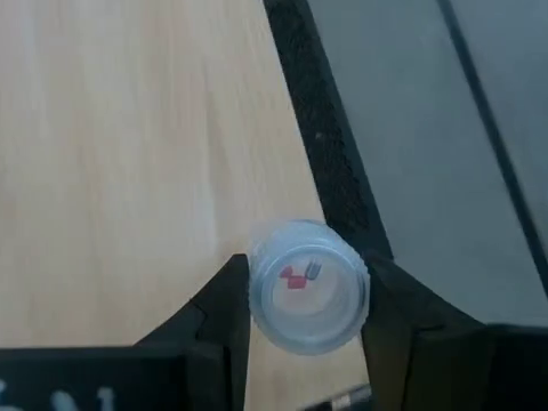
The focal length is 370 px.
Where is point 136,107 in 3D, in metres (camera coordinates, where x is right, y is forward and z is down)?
(-0.075, 0.200, -0.053)

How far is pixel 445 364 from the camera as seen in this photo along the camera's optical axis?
0.054 m

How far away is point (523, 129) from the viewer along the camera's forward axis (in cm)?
96.0

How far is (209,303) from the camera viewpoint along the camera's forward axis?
0.073 metres

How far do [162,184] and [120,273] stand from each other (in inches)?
1.98

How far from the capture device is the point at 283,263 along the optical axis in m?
0.091

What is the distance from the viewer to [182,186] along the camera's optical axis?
19.8 centimetres

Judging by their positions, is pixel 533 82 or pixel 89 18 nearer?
pixel 89 18

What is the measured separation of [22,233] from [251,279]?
0.435 ft

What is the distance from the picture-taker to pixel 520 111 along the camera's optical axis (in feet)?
3.178

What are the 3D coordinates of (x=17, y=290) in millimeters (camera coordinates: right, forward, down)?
(-114, 157, 38)

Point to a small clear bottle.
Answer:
(307,284)

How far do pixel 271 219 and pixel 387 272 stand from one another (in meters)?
0.125

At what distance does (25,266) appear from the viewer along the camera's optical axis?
16.1 cm

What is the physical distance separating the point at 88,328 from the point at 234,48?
0.576ft

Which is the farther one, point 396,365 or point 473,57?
point 473,57

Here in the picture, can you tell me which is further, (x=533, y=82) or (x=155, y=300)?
(x=533, y=82)

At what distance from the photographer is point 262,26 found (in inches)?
9.30
